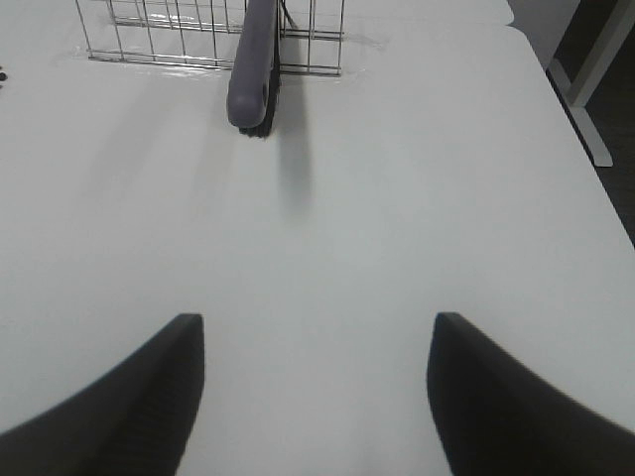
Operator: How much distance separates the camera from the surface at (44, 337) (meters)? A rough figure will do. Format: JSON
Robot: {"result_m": 0.37}
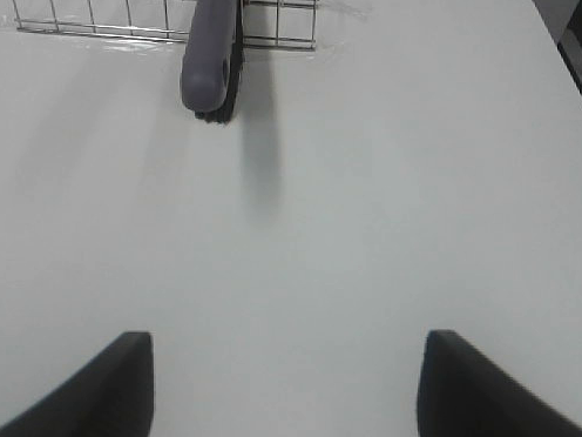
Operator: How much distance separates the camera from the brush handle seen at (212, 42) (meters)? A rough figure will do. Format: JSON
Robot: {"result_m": 0.38}
